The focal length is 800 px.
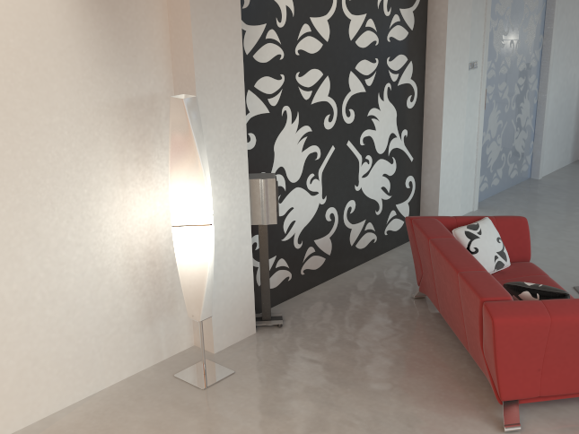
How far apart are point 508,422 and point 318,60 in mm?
2942

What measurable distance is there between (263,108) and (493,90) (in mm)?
3491

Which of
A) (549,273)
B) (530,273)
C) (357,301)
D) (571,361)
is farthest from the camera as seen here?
(549,273)

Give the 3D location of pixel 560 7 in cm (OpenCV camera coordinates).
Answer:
(299, -231, 873)

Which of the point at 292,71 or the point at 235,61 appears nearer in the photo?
the point at 235,61

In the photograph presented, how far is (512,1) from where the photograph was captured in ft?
26.5

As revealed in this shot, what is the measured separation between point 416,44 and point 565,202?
2.79 metres

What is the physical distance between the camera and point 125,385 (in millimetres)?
5035

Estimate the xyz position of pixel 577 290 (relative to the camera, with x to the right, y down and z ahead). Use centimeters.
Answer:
(230, 58, 618)

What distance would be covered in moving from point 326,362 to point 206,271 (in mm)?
1065

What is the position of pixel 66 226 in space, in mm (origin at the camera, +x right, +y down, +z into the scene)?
(-1243, 57, 4584)

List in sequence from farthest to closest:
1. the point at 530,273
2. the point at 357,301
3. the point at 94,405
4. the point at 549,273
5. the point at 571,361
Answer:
the point at 549,273 > the point at 357,301 > the point at 530,273 > the point at 94,405 > the point at 571,361

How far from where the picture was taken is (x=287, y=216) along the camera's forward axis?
5.98 metres

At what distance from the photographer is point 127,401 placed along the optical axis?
191 inches

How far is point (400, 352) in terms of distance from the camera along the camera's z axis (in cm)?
531

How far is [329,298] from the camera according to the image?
6194mm

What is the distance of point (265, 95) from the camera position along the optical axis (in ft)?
18.2

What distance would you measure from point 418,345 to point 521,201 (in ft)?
11.8

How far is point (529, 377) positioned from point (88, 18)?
313cm

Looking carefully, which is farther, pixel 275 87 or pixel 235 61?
pixel 275 87

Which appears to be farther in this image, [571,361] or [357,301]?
[357,301]

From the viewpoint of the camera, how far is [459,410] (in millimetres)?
4613

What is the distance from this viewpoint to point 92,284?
4.79 m
